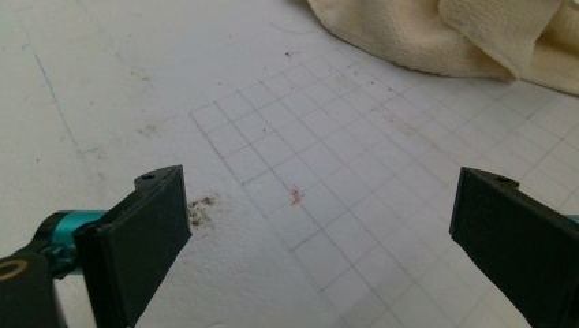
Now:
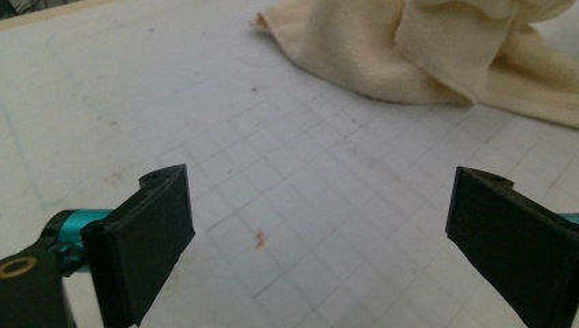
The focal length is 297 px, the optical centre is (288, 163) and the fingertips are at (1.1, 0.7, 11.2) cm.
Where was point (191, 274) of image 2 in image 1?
[227, 226]
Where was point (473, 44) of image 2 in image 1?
[523, 13]
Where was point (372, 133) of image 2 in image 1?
[408, 102]
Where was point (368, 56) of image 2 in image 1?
[408, 24]
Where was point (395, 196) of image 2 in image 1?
[433, 163]
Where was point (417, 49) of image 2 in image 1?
[462, 16]
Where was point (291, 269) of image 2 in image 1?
[328, 227]
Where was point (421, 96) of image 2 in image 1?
[460, 68]
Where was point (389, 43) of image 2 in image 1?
[432, 11]
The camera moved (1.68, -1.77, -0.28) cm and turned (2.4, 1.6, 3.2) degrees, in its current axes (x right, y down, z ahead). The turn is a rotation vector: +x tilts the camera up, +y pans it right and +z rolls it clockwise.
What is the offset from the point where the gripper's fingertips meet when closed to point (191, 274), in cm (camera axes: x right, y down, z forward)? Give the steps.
Match in image 1: (227, 226)
Lens distortion: small
Without the rotation = (227, 226) rotated by (-2.4, -1.6, -3.2) degrees = (222, 243)
Disparity in x = 222 - 191 = 31 px
Pixels from centre = 222 - 288 = -66 px
Depth = (focal length * move right - pixels from centre * move ahead) / disparity = (297 * 1.68 - (-66) * (-0.28)) / 31 = (498.96 - 18.48) / 31 = 480.48 / 31 = 15.5 cm
Right of the camera = (x - centre x) * depth / focal length = (191 - 288) * 15.5 / 297 = -5.1 cm
Down from the camera = (y - centre y) * depth / focal length = (274 - 163) * 15.5 / 297 = 5.8 cm
From the fingertips = (right, down, depth) - fingertips = (-5.1, 5.8, 15.5) - (1.1, 0.7, 11.2) = (-6.2, 5.1, 4.3) cm
If I closed now, would that point be between the fingertips? no
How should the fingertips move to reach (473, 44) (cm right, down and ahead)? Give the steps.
Match in image 1: (523, 13)
Lens distortion: small
Without the rotation = (523, 13) rotated by (-2.4, -1.6, -3.2) degrees = (497, 19)
Disparity in y = 19 - 44 = -25 px
Pixels from centre = 19 - 163 = -144 px
Depth = (focal length * move down - pixels from centre * move ahead) / disparity = (297 * (-1.77) - (-144) * (-0.28)) / (-25) = (-525.69 - 40.32) / (-25) = -566.01 / (-25) = 22.6 cm
Right of the camera ~ 14.3 cm
Down from the camera ~ -9.1 cm
From the fingertips = (right, down, depth) - fingertips = (14.3, -9.1, 22.6) - (1.1, 0.7, 11.2) = (13.2, -9.8, 11.4) cm
If I closed now, would that point be between the fingertips? no
